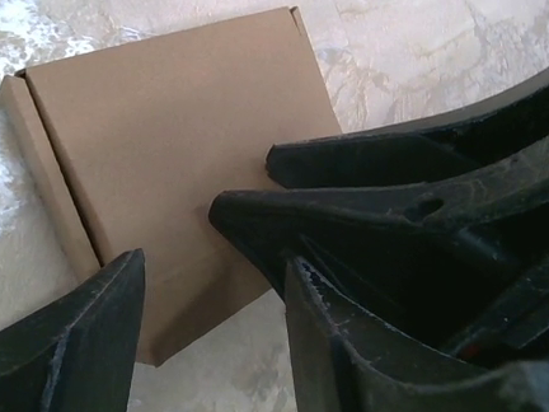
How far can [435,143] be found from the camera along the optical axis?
0.157 meters

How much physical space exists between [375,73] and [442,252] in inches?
8.13

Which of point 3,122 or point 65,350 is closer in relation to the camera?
point 65,350

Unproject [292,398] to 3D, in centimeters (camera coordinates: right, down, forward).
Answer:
(0.9, 9.3, 24.5)

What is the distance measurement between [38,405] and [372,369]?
0.046 m

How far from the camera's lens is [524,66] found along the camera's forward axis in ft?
1.387

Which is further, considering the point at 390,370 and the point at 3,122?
the point at 3,122

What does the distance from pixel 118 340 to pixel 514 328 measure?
3.37 inches

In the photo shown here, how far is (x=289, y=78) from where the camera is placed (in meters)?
0.216

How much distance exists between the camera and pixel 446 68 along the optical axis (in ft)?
1.150

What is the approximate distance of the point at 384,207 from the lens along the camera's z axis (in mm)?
125

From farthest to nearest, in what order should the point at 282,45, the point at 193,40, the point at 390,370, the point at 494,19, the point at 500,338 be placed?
the point at 494,19
the point at 282,45
the point at 193,40
the point at 500,338
the point at 390,370

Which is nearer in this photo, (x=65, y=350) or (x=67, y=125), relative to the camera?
(x=65, y=350)

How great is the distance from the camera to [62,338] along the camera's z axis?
8.2cm

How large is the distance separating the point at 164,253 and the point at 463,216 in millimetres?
101

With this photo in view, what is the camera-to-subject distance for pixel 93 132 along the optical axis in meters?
0.160

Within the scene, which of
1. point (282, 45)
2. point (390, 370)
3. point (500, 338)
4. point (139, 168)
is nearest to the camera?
point (390, 370)

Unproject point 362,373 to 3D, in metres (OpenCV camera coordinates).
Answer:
(0.012, 0.022, 0.068)

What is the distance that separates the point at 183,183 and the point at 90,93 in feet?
0.146

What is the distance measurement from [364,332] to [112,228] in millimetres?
99

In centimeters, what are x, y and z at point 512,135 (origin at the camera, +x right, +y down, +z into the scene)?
(6.8, -2.0, 14.5)

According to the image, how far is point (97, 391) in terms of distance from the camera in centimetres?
9.6

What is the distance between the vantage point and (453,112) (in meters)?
0.162
